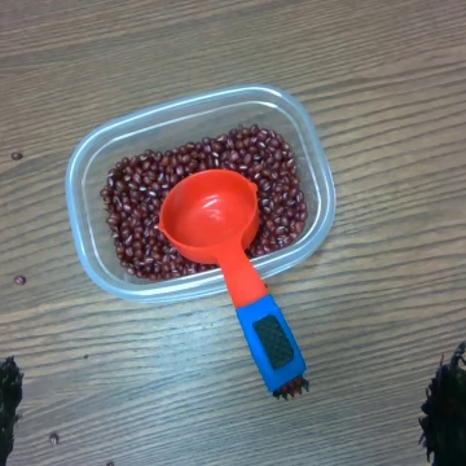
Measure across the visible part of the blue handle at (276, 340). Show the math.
True size ≈ 2.2 cm
Opposite edges: (252, 352), (291, 333)
Apparent size = √((291 − 252)² + (352 − 333)²) = 43 px
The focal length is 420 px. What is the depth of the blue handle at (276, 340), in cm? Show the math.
Depth = focal length × true size / apparent size = 420 × 2.2 / 43 = 21.5 cm
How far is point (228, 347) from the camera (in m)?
0.307
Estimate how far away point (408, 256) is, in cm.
30.8
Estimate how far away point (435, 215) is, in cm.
31.1
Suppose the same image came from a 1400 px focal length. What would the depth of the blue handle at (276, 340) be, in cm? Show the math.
Depth = focal length × true size / apparent size = 1400 × 2.2 / 43 = 71.6 cm
